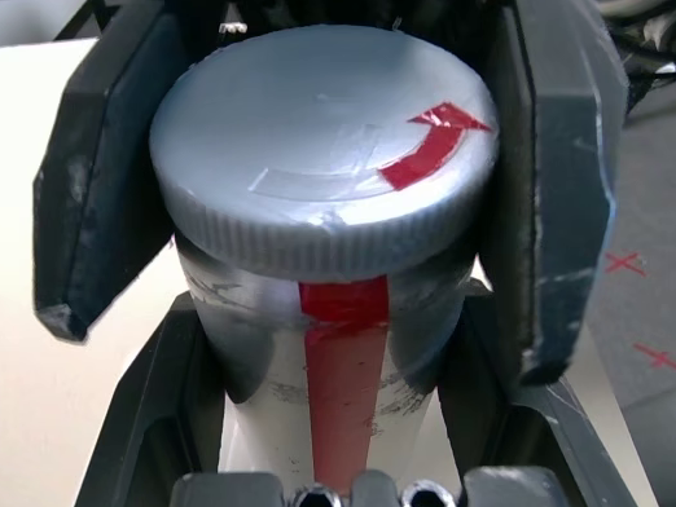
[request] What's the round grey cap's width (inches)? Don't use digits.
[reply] two inches
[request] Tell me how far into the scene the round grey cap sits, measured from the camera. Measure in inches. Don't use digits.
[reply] three inches
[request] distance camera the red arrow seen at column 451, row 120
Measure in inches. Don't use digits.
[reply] three inches
